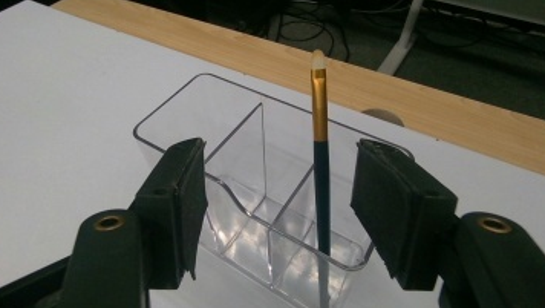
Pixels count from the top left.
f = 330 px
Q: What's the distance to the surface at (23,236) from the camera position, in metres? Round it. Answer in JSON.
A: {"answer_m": 0.24}
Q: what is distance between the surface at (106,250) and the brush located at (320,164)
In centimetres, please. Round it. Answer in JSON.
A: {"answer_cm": 13}
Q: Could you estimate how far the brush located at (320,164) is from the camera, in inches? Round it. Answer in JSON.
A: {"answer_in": 7}
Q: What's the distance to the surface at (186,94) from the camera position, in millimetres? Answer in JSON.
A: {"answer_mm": 190}
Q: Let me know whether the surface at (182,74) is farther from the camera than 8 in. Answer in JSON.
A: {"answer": true}
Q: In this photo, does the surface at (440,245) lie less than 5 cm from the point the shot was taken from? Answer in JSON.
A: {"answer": false}
